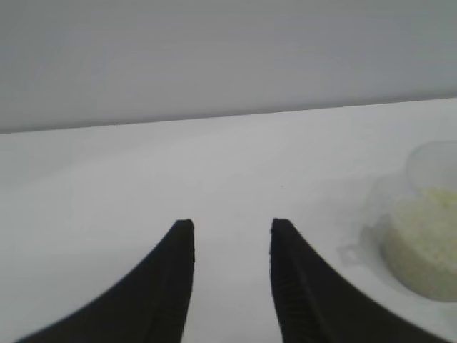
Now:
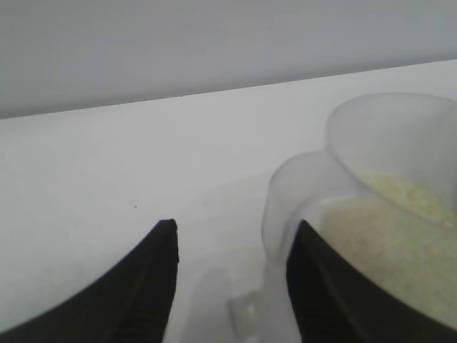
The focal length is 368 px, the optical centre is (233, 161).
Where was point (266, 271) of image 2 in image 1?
[361, 236]
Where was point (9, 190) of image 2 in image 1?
[207, 167]
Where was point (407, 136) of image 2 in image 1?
out of view
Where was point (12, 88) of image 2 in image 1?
[201, 100]
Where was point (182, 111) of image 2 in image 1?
[309, 121]
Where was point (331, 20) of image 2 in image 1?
[438, 54]
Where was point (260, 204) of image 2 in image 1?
[361, 195]
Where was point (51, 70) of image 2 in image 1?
[226, 89]
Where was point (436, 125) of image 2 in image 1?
out of view
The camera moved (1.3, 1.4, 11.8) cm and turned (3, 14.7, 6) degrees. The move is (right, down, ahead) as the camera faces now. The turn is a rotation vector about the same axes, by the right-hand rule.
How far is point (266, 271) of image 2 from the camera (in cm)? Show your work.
Same point in image 1: (361, 236)
Lens distortion: small
With the camera's turn undone = (361, 236) rotated by (-3, -14.7, -6) degrees = (270, 243)
Parallax in y = 243 − 271 = -28 px
Pixels from centre = 243 − 161 = 82 px
Depth = (focal length × move down − pixels from centre × move ahead) ÷ parallax = (368 × 1.4 − 82 × 11.8) ÷ (-28) = (515.2 − 967.6) ÷ (-28) = -452.4 ÷ (-28) = 16.2 cm
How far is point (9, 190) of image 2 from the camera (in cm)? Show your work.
Same point in image 1: (207, 167)
Lens distortion: small
With the camera's turn undone = (207, 167) rotated by (-3, -14.7, -6) degrees = (110, 195)
Parallax in x = 110 − 9 = 101 px
Pixels from centre = 110 − 233 = -123 px
Depth = (focal length × move right − pixels from centre × move ahead) ÷ parallax = (368 × 1.3 − (-123) × 11.8) ÷ 101 = (478.4 − (-1451.4)) ÷ 101 = 1929.8 ÷ 101 = 19.1 cm
